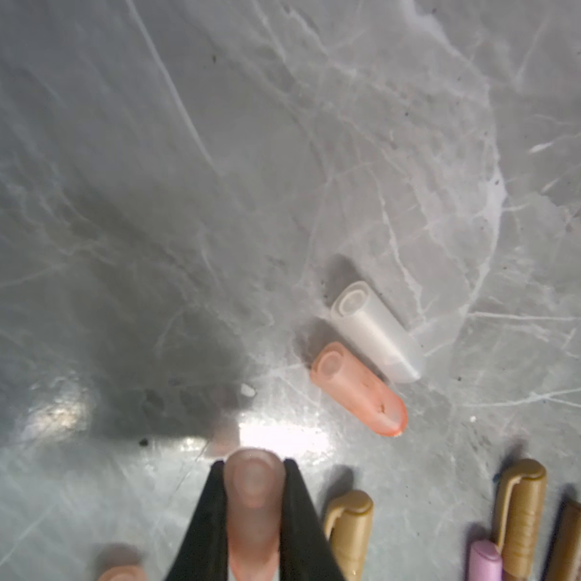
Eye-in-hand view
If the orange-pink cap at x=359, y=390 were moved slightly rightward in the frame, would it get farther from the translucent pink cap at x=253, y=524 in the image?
yes
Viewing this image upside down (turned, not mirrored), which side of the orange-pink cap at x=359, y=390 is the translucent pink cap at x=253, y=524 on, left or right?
right
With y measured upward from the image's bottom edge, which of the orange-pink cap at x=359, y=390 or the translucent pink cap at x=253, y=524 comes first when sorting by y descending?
the orange-pink cap
